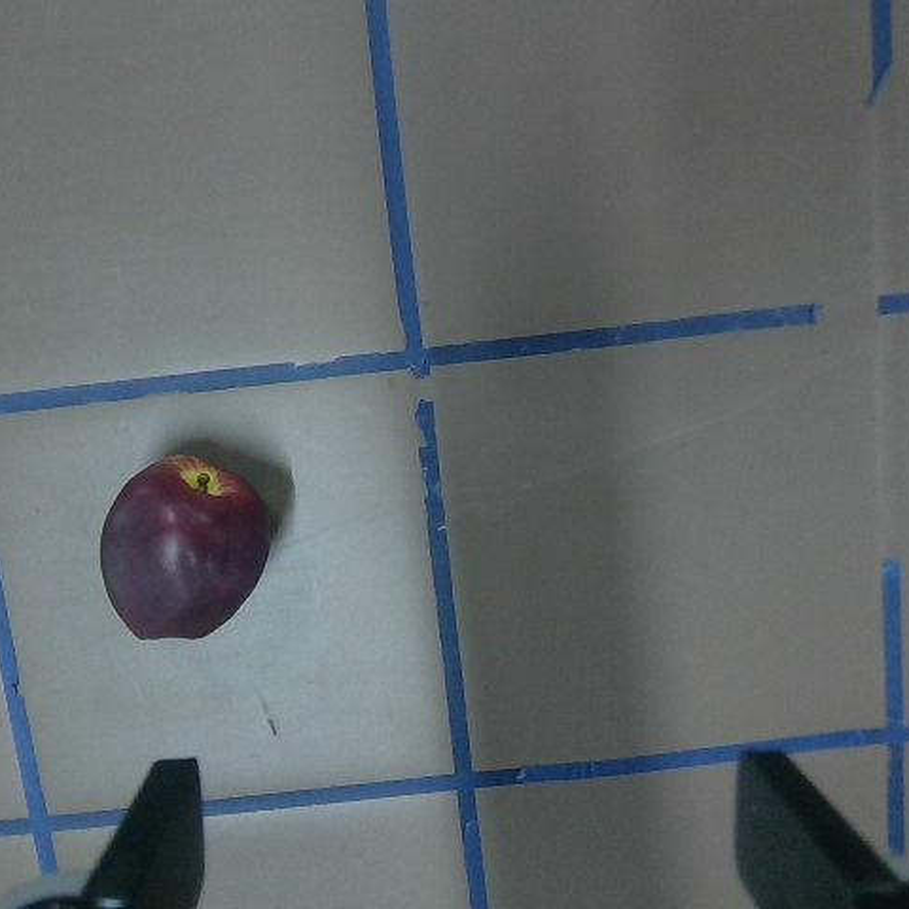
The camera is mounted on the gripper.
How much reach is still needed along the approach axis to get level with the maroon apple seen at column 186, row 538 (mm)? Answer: Approximately 237 millimetres.
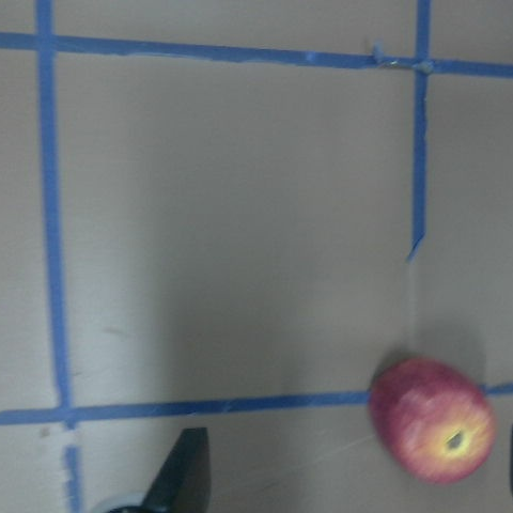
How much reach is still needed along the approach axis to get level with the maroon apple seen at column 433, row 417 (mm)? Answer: Approximately 138 millimetres.
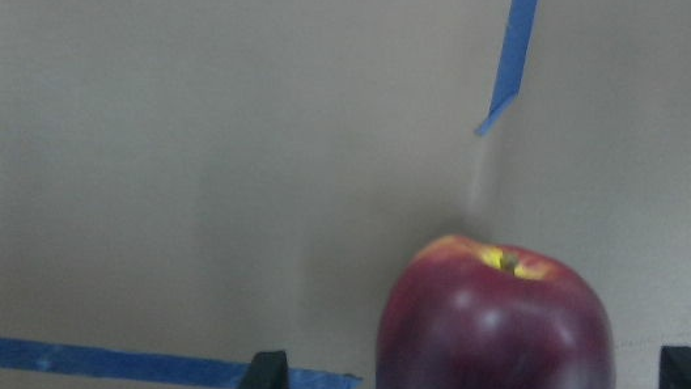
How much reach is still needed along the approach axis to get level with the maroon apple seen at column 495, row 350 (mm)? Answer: Approximately 8 millimetres.
